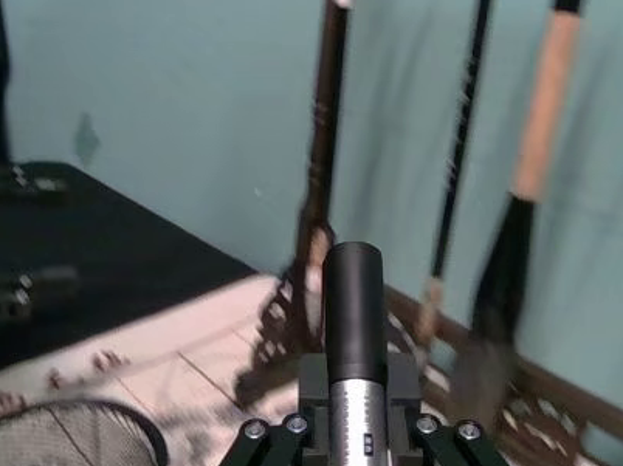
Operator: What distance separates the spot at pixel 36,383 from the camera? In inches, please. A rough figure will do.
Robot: Roughly 17 in.
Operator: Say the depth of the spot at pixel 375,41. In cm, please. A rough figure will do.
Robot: Somewhere near 45 cm.
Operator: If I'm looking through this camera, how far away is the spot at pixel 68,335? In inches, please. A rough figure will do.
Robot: Looks like 19 in.
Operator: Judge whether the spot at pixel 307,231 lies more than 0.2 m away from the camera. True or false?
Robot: true
